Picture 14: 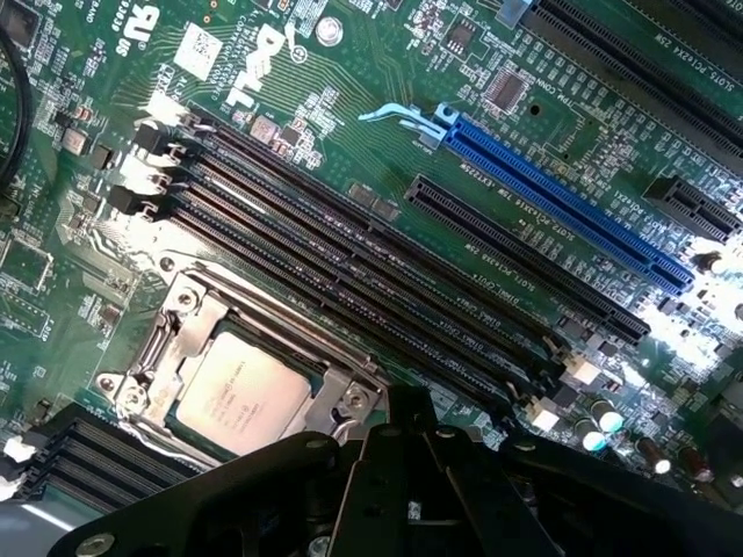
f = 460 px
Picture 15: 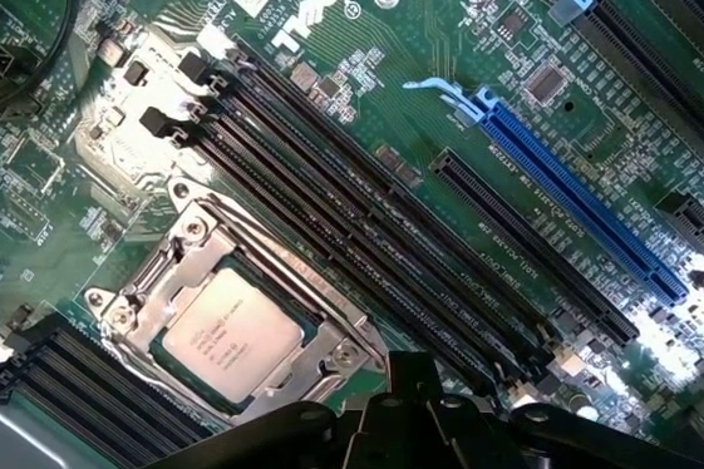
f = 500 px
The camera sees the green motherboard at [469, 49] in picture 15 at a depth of 15.3 centimeters.
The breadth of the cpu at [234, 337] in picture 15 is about 3.7 centimeters.
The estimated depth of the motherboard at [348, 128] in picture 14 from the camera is 14.4 centimeters.
